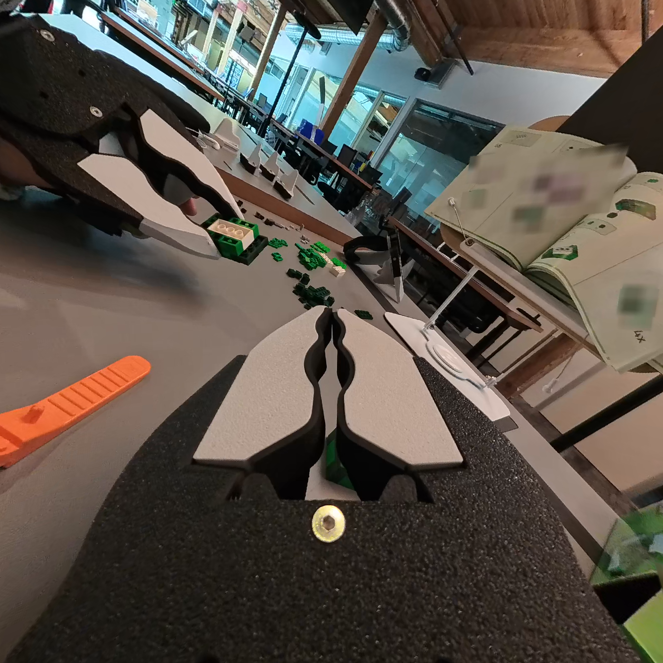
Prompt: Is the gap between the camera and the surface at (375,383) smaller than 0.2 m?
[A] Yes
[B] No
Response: A

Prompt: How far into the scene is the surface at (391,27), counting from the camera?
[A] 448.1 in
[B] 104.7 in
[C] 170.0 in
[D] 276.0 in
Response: C

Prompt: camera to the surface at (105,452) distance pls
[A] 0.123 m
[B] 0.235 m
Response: A

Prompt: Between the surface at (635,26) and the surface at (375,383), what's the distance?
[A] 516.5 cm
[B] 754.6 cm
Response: A

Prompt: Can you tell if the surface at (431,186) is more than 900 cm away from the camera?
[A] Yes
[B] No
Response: B

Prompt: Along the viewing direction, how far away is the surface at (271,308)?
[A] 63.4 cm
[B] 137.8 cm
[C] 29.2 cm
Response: C

